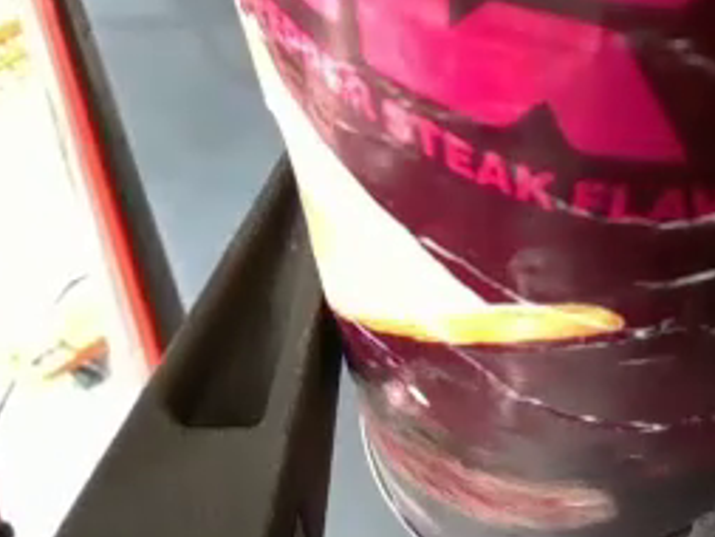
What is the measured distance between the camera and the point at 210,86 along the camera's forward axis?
28.8 cm

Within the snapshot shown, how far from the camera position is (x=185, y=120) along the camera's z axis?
28.4 centimetres

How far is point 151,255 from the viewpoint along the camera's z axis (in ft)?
0.86

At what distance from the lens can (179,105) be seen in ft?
0.94

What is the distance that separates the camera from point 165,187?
27.3 centimetres

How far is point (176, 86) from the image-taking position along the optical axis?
291 mm

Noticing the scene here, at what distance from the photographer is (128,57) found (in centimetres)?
30.1

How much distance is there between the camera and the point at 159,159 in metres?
0.28

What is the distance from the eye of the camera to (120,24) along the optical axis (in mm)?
309
